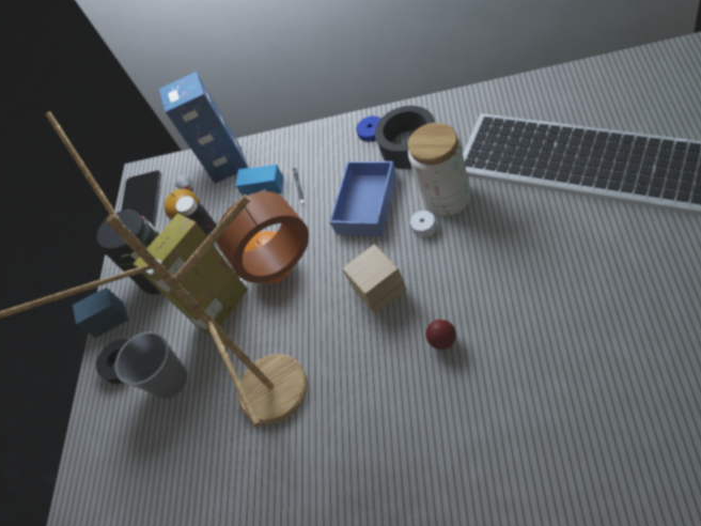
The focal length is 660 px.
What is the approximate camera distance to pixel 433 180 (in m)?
0.96

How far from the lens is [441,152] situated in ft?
3.06

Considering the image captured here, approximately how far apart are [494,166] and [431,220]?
14.2 cm

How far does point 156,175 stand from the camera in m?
1.27

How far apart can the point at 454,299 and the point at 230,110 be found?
820 mm

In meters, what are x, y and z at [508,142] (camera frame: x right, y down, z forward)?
(0.258, -0.197, 1.067)

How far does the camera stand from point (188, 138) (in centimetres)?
112.8

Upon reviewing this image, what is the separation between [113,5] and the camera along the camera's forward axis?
1.29m

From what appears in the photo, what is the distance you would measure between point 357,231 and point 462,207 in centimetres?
17.1

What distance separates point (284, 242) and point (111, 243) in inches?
13.71

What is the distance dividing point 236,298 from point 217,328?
10.21 inches

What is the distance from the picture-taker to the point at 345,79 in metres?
1.46

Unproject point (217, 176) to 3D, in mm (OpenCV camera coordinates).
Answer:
(-245, -159, 1213)

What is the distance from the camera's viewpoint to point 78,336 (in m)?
2.28

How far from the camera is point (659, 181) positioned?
0.95 metres

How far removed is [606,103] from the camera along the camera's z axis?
42.44 inches

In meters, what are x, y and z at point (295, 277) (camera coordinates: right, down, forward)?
(-0.088, 0.023, 1.059)

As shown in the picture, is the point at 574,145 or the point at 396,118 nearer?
the point at 574,145

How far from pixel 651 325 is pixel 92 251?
6.949 feet
